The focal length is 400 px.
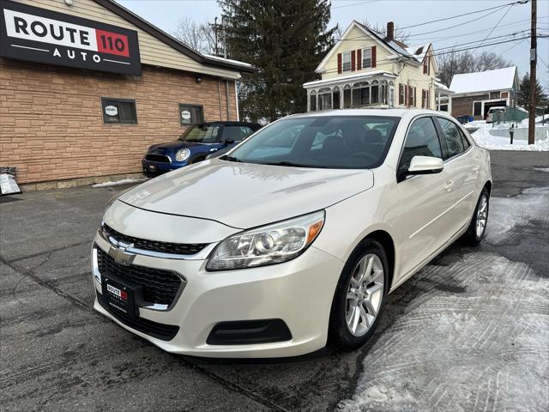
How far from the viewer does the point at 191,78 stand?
12.7 m

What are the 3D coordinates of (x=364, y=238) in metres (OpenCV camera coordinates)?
(0.56, 0.20, 2.45)

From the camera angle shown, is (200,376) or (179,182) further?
(179,182)

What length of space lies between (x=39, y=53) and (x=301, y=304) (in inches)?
365

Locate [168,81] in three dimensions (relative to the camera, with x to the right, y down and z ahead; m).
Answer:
(-3.20, -3.74, 12.00)

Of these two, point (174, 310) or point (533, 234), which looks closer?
point (174, 310)

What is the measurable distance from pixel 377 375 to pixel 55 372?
198cm

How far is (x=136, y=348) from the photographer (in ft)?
8.90

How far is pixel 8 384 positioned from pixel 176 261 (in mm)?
1354

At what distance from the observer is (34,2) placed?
8648mm

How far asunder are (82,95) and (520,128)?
82.9ft

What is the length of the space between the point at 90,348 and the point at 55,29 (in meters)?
8.67

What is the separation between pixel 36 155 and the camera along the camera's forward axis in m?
9.16

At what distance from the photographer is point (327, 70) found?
102 ft

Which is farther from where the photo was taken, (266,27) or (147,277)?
(266,27)

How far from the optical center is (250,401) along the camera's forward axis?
217cm

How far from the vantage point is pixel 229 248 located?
81.2 inches

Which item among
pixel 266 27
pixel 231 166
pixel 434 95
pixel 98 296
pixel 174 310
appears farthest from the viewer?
pixel 434 95

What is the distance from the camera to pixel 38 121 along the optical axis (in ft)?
30.0

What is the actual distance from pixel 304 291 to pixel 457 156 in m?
2.80

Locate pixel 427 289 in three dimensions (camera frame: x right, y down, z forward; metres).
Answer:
(1.37, 0.75, 3.55)

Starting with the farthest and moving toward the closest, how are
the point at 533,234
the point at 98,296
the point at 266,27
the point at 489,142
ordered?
the point at 266,27, the point at 489,142, the point at 533,234, the point at 98,296

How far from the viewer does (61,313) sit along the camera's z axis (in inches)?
127
